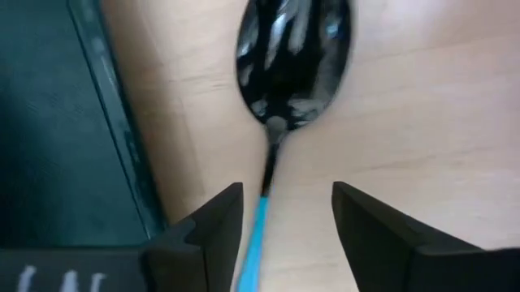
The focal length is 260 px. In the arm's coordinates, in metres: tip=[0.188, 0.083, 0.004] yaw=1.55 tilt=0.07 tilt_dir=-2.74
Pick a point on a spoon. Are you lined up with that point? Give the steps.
Spoon: pixel (293, 45)
Going straight down, the gripper lands at: (284, 176)
Offset right in the image ≈ 0.002 m
Offset up in the image ≈ 0.057 m
Image right, in the arm's axes = (cos(yaw), sin(yaw)) = (cos(1.55), sin(1.55)) = (0.021, 1.000)
Image up, in the arm's axes = (-sin(yaw), cos(yaw)) = (-1.000, 0.021)
Move = offset right · image right + offset up · image up = 0.002 · (0.021, 1.000) + 0.057 · (-1.000, 0.021) = (-0.057, 0.003) m
New position = tip + move = (0.188, 0.083) + (-0.057, 0.003) = (0.131, 0.086) m
Length of the move = √((-0.057)² + 0.003²) = 0.057 m
Lined up (within 0.02 m)? 0.057 ≥ 0.02, so no
